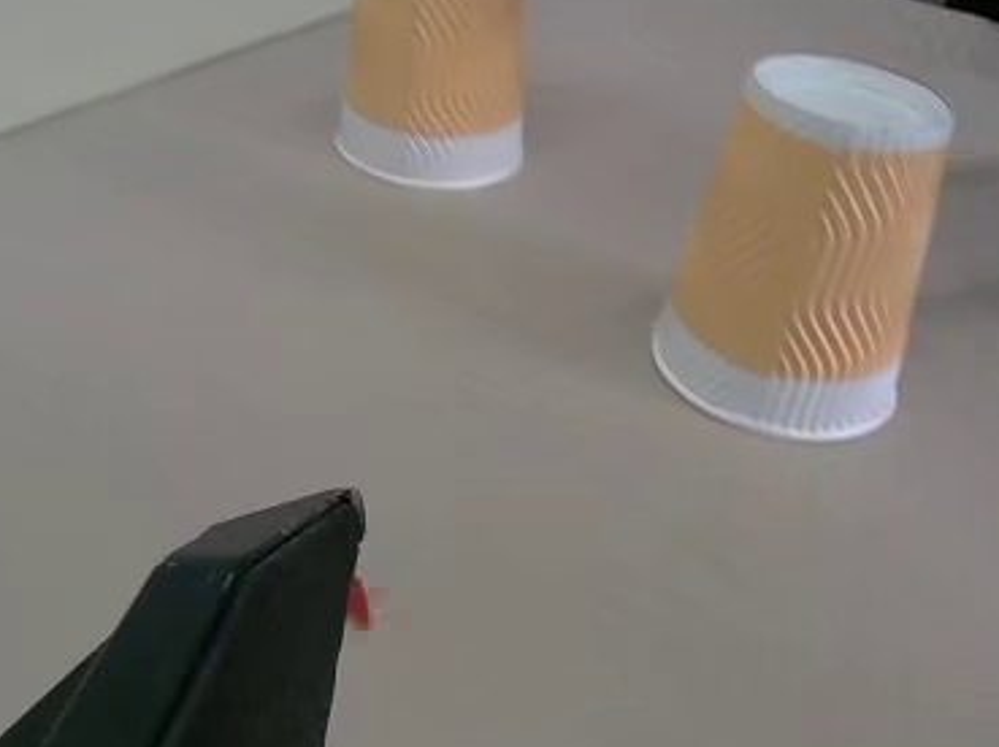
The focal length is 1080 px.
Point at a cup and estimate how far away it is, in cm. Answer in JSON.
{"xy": [781, 334], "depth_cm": 28.5}
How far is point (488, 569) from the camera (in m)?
0.235
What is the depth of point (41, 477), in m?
0.232
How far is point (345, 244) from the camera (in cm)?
32.7
